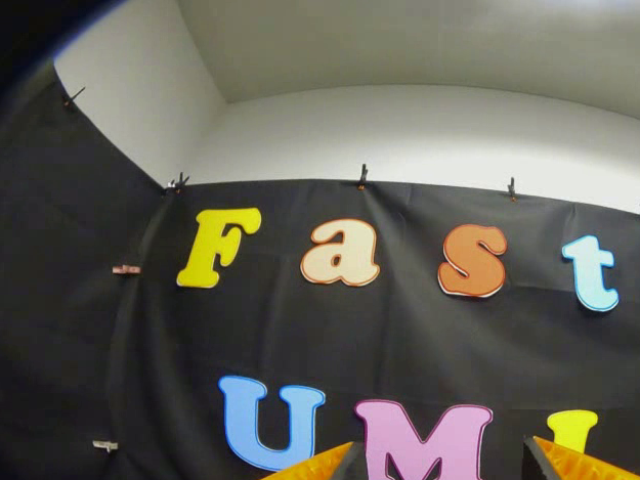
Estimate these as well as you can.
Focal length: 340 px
- What's the depth of the surface at <491, 186> in this frame?
a. 48 centimetres b. 23 centimetres c. 103 centimetres d. 11 centimetres
- c.
- the camera and the surface at <253, 118> more than 500 centimetres apart?
a. Yes b. No
- b.
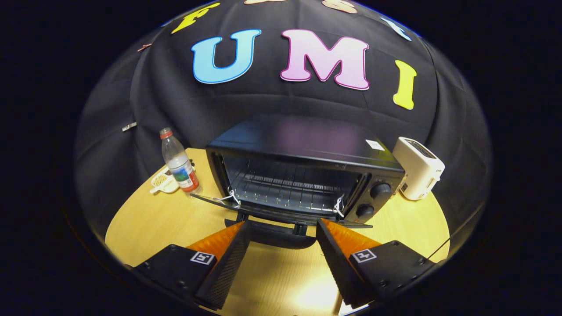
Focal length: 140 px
- What's the depth of the surface at <329, 89> in this frame?
a. 98 centimetres b. 46 centimetres c. 210 centimetres
- b.
- the camera and the black toaster oven seen at <303, 149> more than 34 centimetres apart?
a. Yes b. No
- b.
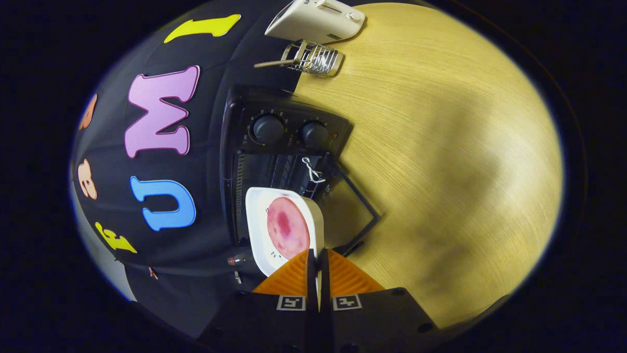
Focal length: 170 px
- What's the depth of the black toaster oven seen at <288, 144> in this frame?
a. 23 centimetres b. 43 centimetres
- a.
- the camera and the surface at <413, 191> more than 40 centimetres apart?
a. Yes b. No
- b.
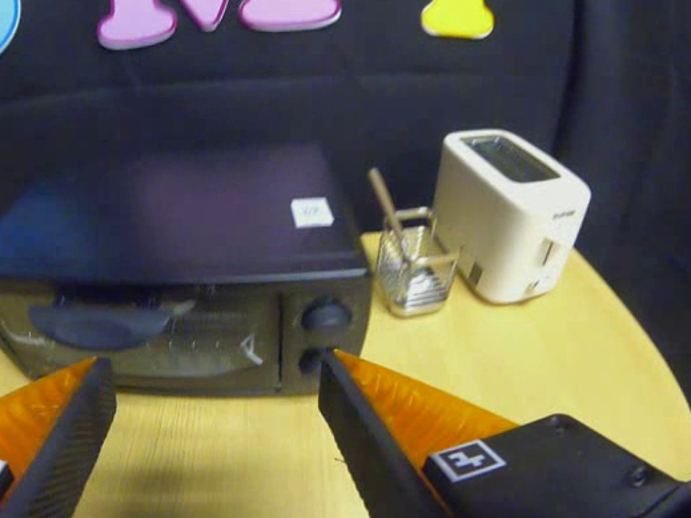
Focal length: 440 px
- What's the depth of the surface at <230, 225> in this frame?
a. 33 centimetres b. 21 centimetres
- a.
- the camera and the wooden utensil seen at <385, 203> more than 100 centimetres apart?
a. No b. Yes
- a.
